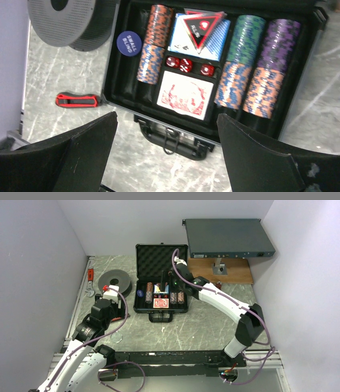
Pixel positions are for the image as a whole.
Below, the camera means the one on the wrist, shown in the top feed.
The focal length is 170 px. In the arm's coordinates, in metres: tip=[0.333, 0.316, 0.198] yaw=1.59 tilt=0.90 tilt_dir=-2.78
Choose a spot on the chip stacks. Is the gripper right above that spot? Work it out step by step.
Chip stacks: at (244, 80)
Going straight down, the gripper lands at: (207, 102)
Error right in the picture ≈ 0.059 m
Error up in the picture ≈ 0.036 m
Picture right, in the arm's axes = (cos(yaw), sin(yaw)) = (cos(1.59), sin(1.59)) = (-0.019, 1.000)
Picture up, in the arm's axes = (-sin(yaw), cos(yaw)) = (-1.000, -0.019)
Move = error right · picture right + error up · picture up = 0.059 · (-0.019, 1.000) + 0.036 · (-1.000, -0.019) = (-0.037, 0.058) m
Target = tip + move = (0.333, 0.316) + (-0.037, 0.058) = (0.296, 0.374) m
Distance to move = √((-0.037)² + 0.058²) = 0.069 m
Lined up (within 0.02 m)? 0.069 ≥ 0.02, so no
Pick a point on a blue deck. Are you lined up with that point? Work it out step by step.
Blue deck: at (219, 38)
Going straight down, the gripper lands at: (207, 102)
Error right in the picture ≈ 0.020 m
Error up in the picture ≈ 0.104 m
Picture right, in the arm's axes = (cos(yaw), sin(yaw)) = (cos(1.59), sin(1.59)) = (-0.019, 1.000)
Picture up, in the arm's axes = (-sin(yaw), cos(yaw)) = (-1.000, -0.019)
Move = error right · picture right + error up · picture up = 0.020 · (-0.019, 1.000) + 0.104 · (-1.000, -0.019) = (-0.104, 0.018) m
Target = tip + move = (0.333, 0.316) + (-0.104, 0.018) = (0.229, 0.334) m
Distance to move = √((-0.104)² + 0.018²) = 0.106 m
Lined up (within 0.02 m)? 0.106 ≥ 0.02, so no
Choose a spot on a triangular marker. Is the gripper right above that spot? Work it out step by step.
Triangular marker: at (199, 27)
Going straight down, the gripper lands at: (207, 102)
Error right in the picture ≈ -0.008 m
Error up in the picture ≈ 0.119 m
Picture right, in the arm's axes = (cos(yaw), sin(yaw)) = (cos(1.59), sin(1.59)) = (-0.019, 1.000)
Picture up, in the arm's axes = (-sin(yaw), cos(yaw)) = (-1.000, -0.019)
Move = error right · picture right + error up · picture up = -0.008 · (-0.019, 1.000) + 0.119 · (-1.000, -0.019) = (-0.119, -0.010) m
Target = tip + move = (0.333, 0.316) + (-0.119, -0.010) = (0.214, 0.306) m
Distance to move = √((-0.119)² + (-0.010)²) = 0.119 m
Lined up (within 0.02 m)? 0.119 ≥ 0.02, so no
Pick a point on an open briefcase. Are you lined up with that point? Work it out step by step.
Open briefcase: at (120, 102)
Going straight down, the gripper lands at: (207, 102)
Error right in the picture ≈ -0.165 m
Error up in the picture ≈ -0.003 m
Picture right, in the arm's axes = (cos(yaw), sin(yaw)) = (cos(1.59), sin(1.59)) = (-0.019, 1.000)
Picture up, in the arm's axes = (-sin(yaw), cos(yaw)) = (-1.000, -0.019)
Move = error right · picture right + error up · picture up = -0.165 · (-0.019, 1.000) + (-0.003) · (-1.000, -0.019) = (0.006, -0.165) m
Target = tip + move = (0.333, 0.316) + (0.006, -0.165) = (0.339, 0.151) m
Distance to move = √(0.006² + (-0.165)²) = 0.165 m
Lined up (within 0.02 m)? 0.165 ≥ 0.02, so no
